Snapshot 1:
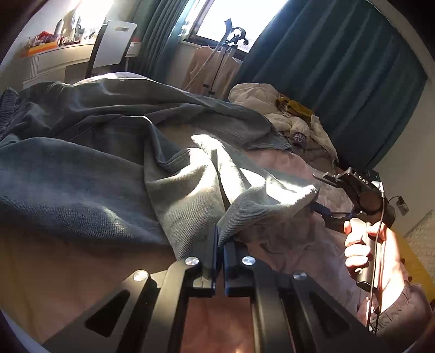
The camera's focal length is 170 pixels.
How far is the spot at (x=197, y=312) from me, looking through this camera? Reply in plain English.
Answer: The spot at (x=197, y=312) appears at a camera distance of 141 millimetres.
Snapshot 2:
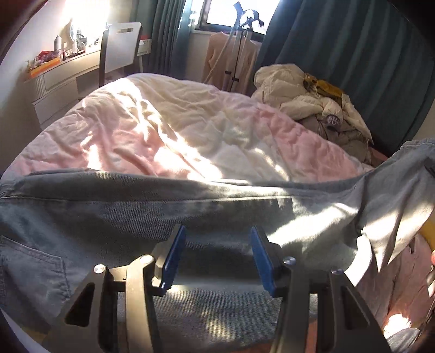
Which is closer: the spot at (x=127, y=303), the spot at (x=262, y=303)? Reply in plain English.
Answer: Between the spot at (x=127, y=303) and the spot at (x=262, y=303), the one more in the foreground is the spot at (x=127, y=303).
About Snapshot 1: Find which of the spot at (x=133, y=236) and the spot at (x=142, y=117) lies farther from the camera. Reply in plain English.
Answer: Between the spot at (x=142, y=117) and the spot at (x=133, y=236), the one that lies farther from the camera is the spot at (x=142, y=117).
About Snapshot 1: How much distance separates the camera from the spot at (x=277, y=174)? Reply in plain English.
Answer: The distance between the camera and the spot at (x=277, y=174) comes out to 312 millimetres.
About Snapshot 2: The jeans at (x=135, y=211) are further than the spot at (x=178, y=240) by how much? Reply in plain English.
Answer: Behind the spot at (x=178, y=240), at a greater camera distance, sits the jeans at (x=135, y=211), by 57 millimetres.
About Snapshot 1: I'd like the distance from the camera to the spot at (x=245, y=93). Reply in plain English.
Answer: From the lens, the spot at (x=245, y=93) is about 923 millimetres away.
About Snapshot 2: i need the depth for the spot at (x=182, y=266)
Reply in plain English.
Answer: The picture puts the spot at (x=182, y=266) at a depth of 152 millimetres.
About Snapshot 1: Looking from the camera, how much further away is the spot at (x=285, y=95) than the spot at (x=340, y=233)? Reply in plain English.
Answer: How much farther the spot at (x=285, y=95) is than the spot at (x=340, y=233) from the camera: 817 millimetres.
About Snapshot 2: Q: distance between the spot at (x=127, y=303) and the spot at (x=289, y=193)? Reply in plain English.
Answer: From the spot at (x=127, y=303) to the spot at (x=289, y=193) it is 225 millimetres.
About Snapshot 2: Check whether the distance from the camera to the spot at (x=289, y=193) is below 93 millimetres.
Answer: No.
